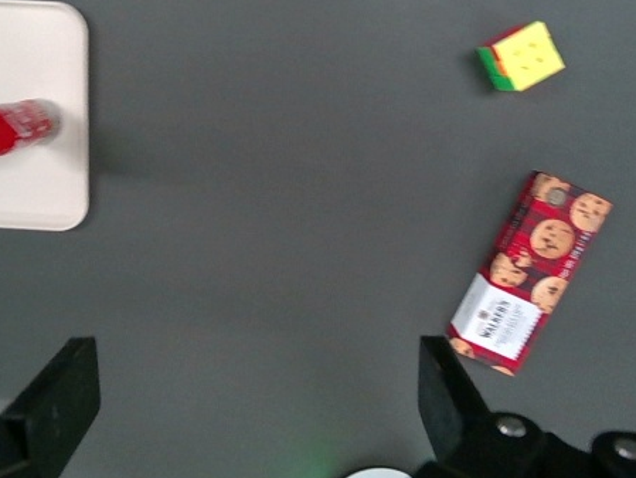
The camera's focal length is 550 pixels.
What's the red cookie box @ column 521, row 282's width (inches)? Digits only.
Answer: 3.8
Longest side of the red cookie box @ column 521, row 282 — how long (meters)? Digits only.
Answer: 0.235
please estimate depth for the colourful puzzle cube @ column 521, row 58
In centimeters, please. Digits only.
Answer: 58.4
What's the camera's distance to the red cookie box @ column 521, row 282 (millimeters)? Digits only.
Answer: 643
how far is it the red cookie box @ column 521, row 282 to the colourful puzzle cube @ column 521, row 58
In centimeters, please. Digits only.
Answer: 26.2
